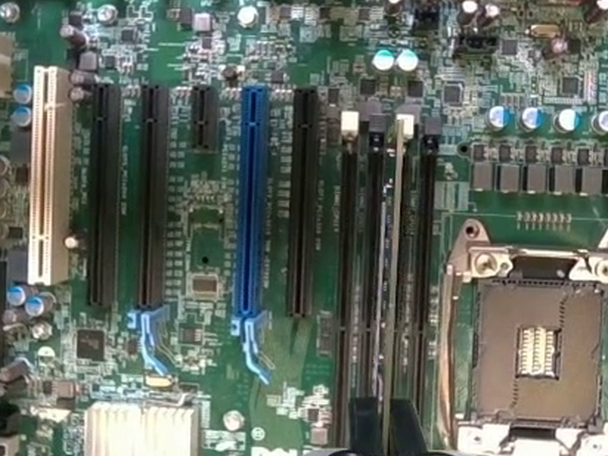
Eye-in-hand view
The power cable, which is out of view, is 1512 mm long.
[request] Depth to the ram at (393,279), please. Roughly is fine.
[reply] 9 inches.
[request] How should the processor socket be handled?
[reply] Avoid touching its contacts.
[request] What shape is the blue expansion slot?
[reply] It is a long, narrow rectangle.
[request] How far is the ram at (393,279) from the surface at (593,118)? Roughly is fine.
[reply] 4 inches.
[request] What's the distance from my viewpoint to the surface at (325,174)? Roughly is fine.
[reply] 9 inches.
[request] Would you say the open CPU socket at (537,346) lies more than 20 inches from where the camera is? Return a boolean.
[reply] False
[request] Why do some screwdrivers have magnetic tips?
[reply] A magnetic tip holds steel screws in place so they don't drop.
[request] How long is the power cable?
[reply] 1512 mm
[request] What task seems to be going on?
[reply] A gripper seems to be inserting or removing a memory module on a motherboard.
